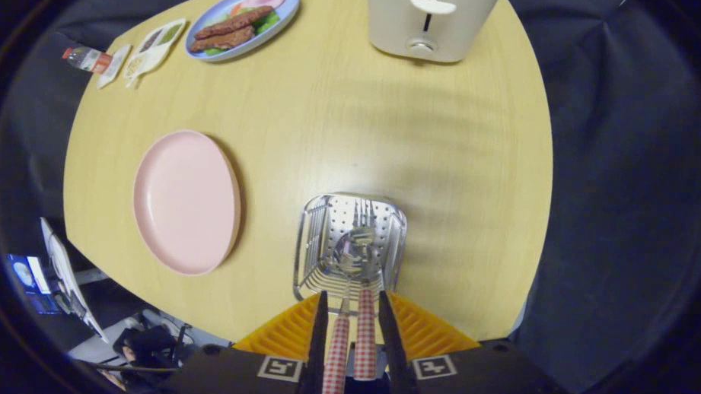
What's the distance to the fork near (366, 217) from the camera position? 25.5 centimeters
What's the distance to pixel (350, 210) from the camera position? 25.7 centimeters
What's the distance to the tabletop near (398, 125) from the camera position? 26.8 centimeters
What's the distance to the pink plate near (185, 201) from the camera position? 28.7 centimeters
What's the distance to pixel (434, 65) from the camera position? 25.9 centimeters
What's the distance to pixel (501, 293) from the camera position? 24.9 centimeters
